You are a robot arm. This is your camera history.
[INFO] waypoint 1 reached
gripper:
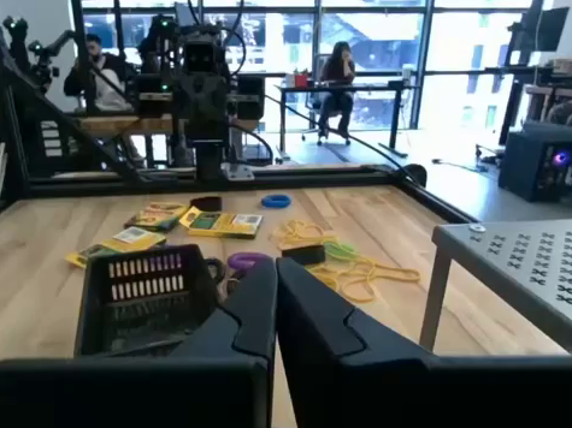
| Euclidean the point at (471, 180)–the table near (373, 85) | 141 cm |
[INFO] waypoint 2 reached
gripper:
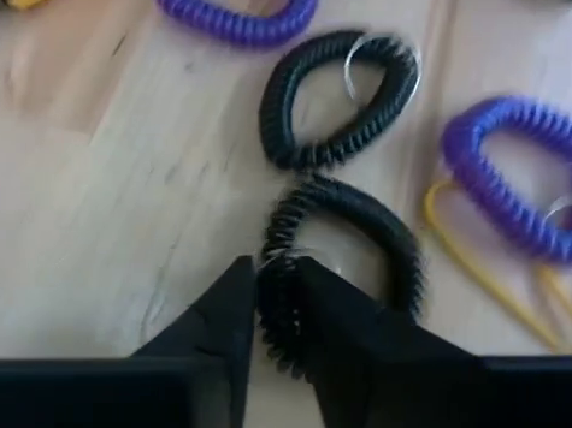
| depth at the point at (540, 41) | 14 cm |
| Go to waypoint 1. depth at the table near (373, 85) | 428 cm |
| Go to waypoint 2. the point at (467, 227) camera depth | 12 cm |
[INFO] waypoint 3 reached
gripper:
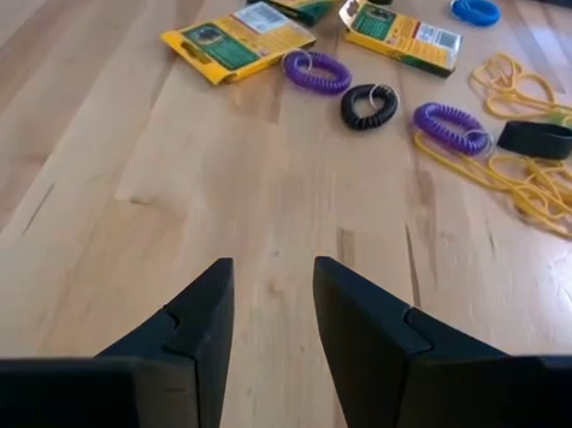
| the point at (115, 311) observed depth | 18 cm |
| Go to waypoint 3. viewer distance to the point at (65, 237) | 20 cm |
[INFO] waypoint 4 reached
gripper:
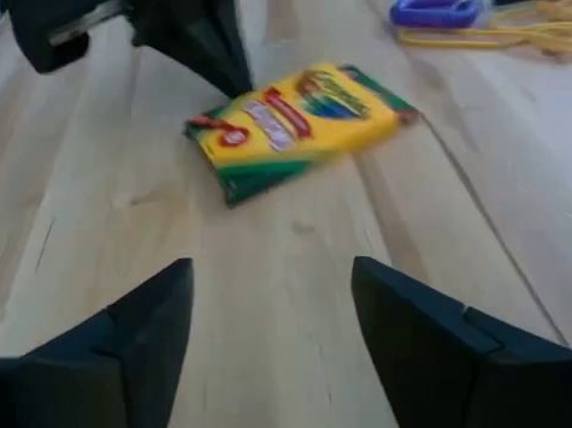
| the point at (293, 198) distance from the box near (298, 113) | 6 cm |
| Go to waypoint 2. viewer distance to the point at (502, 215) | 11 cm |
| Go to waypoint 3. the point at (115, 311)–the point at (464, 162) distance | 26 cm |
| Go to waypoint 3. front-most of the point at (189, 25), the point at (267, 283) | the point at (267, 283) |
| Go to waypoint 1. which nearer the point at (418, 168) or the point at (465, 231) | the point at (465, 231) |
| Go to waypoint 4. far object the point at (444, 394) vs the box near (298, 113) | the box near (298, 113) |
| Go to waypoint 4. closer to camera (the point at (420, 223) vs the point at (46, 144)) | the point at (420, 223) |
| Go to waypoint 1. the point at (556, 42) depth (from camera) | 378 cm |
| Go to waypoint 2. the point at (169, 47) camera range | 12 cm |
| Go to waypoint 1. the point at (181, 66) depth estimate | 55 cm |
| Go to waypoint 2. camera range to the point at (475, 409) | 4 cm |
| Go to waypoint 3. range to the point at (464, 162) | 30 cm |
